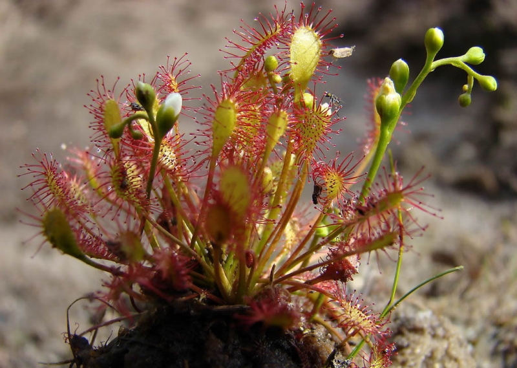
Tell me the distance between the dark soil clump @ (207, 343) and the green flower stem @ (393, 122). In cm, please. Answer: Somewhere around 4.0 cm.
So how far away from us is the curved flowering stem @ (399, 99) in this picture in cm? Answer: It's 9.2 cm away.
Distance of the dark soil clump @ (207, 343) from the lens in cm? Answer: That's 9.0 cm.
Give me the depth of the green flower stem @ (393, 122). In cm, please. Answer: About 9.4 cm.
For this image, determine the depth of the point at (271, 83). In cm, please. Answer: It's roughly 9.8 cm from the lens.
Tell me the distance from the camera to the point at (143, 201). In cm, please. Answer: Close to 9.3 cm.
